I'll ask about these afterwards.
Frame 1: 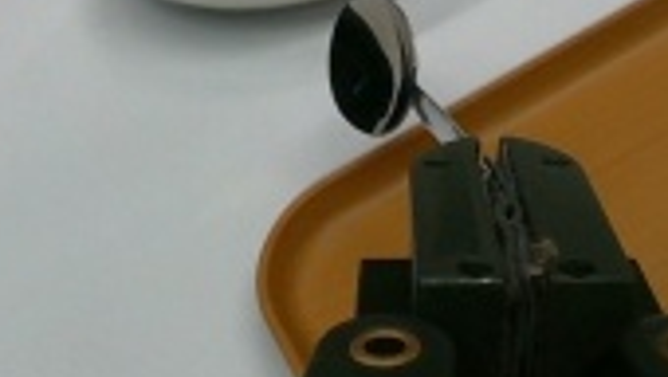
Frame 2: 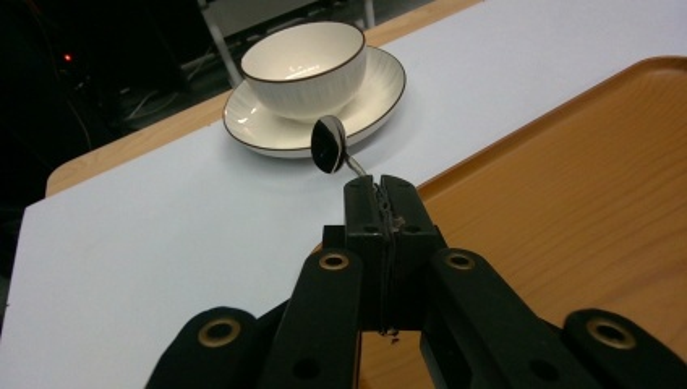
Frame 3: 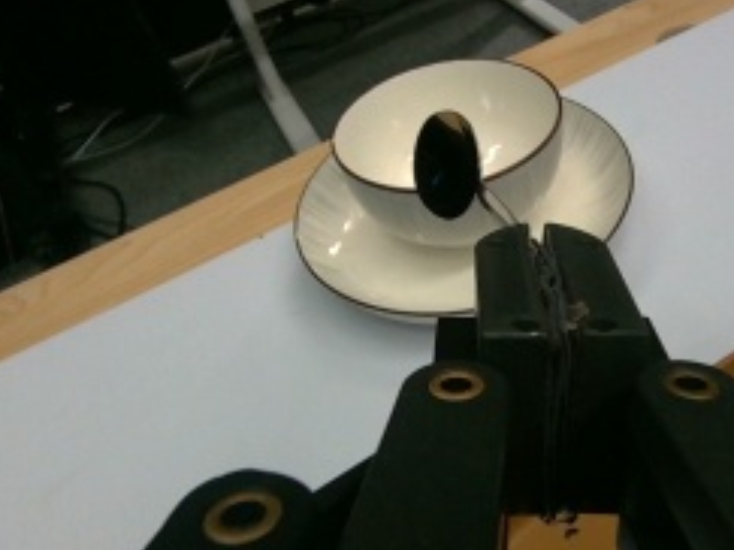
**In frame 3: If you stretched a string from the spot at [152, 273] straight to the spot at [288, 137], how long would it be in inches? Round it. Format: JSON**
{"answer_in": 50}

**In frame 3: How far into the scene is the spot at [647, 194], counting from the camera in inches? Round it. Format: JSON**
{"answer_in": 14}

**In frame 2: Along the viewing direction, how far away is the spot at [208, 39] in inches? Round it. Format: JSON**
{"answer_in": 76}

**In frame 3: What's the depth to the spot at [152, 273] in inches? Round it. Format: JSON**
{"answer_in": 18}

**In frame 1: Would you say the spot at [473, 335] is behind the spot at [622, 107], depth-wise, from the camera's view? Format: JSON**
{"answer": false}

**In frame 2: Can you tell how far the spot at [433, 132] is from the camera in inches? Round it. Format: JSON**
{"answer_in": 13}

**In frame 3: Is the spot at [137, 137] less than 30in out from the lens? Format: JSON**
{"answer": false}

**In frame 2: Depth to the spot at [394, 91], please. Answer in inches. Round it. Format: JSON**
{"answer_in": 13}

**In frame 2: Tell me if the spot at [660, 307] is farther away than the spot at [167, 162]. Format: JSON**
{"answer": false}

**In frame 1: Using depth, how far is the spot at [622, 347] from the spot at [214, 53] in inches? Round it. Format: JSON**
{"answer_in": 11}

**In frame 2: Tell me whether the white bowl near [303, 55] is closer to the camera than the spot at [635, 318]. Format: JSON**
{"answer": false}

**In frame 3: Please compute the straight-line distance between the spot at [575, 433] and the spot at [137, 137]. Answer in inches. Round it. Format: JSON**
{"answer_in": 78}

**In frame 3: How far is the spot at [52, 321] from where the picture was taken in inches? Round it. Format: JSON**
{"answer_in": 18}

